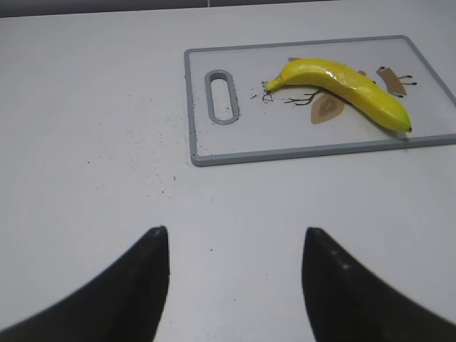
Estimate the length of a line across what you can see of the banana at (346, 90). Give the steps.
Physical span: about 16.2 cm
Edges: (282, 70), (404, 108)
Apparent span = sqrt((404 - 282)^2 + (108 - 70)^2) = 128 px
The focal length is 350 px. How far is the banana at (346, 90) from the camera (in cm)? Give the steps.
Distance = focal length * physical span / apparent span = 350 * 16.2 / 128 = 44.3 cm
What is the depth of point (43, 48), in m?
0.574
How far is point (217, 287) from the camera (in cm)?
32.7
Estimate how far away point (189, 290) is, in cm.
32.6
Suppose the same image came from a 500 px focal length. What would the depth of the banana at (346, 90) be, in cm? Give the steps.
Distance = focal length * physical span / apparent span = 500 * 16.2 / 128 = 63.3 cm
